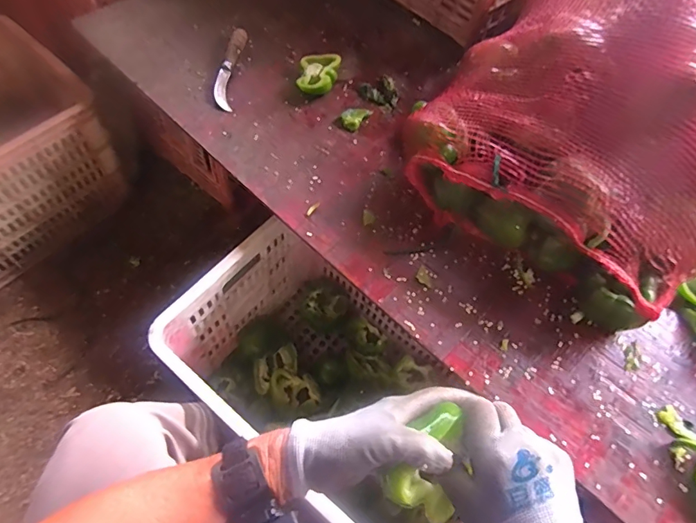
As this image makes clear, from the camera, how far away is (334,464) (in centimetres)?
32.8

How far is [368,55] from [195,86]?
1.096 feet

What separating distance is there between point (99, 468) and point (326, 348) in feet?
1.888

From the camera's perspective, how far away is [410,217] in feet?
2.174

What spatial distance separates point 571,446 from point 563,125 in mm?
368

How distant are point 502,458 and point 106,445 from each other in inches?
12.51

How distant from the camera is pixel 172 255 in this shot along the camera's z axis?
40.87 inches

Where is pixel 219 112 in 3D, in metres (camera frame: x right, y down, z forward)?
(-0.214, -0.247, 0.739)

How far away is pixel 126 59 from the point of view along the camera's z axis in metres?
0.770

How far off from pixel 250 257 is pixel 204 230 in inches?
16.26

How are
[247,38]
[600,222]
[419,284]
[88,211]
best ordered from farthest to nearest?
1. [88,211]
2. [247,38]
3. [419,284]
4. [600,222]

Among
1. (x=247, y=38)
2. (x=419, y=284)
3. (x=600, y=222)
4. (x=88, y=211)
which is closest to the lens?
(x=600, y=222)

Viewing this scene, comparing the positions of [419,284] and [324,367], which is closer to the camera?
[419,284]

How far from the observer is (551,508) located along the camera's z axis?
319 mm

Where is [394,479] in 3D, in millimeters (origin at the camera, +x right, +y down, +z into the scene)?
(34, 158, 329)

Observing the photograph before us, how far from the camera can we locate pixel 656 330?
617 mm

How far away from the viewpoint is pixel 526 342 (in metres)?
0.585

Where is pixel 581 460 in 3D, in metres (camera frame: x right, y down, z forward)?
(0.263, 0.224, 0.522)

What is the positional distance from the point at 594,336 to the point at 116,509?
1.869 feet

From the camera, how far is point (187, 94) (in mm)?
762

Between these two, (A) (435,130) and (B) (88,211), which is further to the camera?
(B) (88,211)

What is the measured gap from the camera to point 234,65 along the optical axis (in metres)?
0.798

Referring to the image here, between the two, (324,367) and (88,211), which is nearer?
(324,367)
